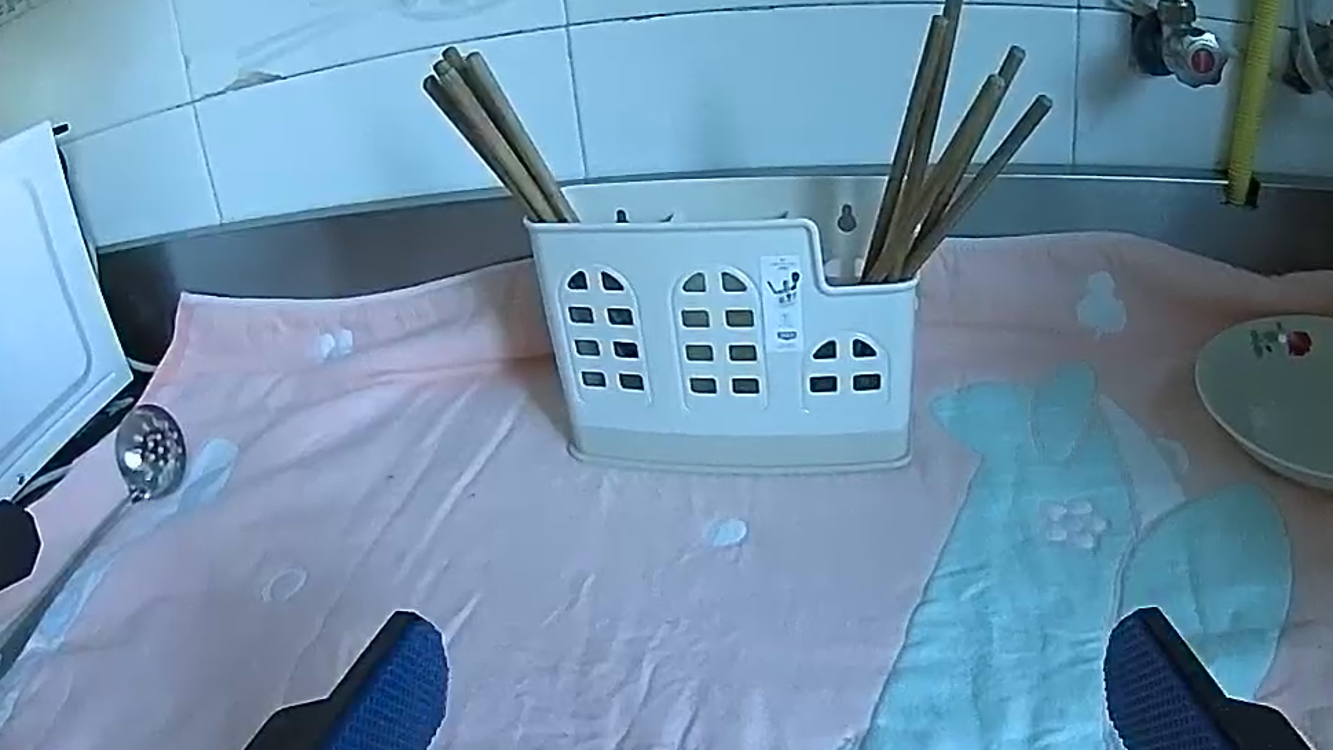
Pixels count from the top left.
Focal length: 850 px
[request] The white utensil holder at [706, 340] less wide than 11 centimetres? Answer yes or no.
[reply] No.
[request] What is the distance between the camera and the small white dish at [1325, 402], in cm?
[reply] 44.6 centimetres.
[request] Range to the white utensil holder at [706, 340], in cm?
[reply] 41.8 centimetres.
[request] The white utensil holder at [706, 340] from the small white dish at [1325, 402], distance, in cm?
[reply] 38.0 centimetres.
